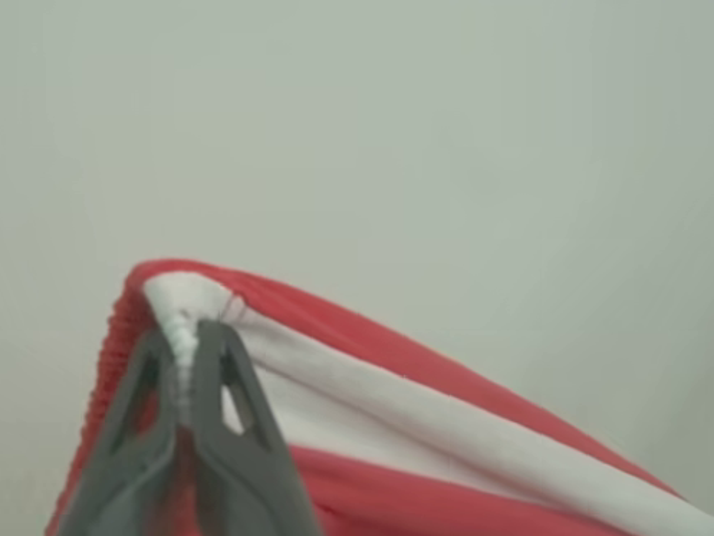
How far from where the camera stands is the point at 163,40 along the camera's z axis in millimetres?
399

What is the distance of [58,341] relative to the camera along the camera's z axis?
0.352m

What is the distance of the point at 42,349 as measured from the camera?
1.127 ft

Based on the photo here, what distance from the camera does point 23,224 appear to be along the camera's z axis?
0.342 m

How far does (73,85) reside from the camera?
36.5 cm

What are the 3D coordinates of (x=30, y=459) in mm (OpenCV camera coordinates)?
(-178, 106, 350)

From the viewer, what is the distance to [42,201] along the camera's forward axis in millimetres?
354

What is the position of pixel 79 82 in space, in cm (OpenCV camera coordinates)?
(-15.1, -10.4, 36.7)

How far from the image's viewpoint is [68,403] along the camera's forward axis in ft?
1.185

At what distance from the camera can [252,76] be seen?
445 millimetres

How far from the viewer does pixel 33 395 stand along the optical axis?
34.4cm

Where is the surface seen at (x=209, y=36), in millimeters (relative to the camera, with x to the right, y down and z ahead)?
(-88, -139, 418)
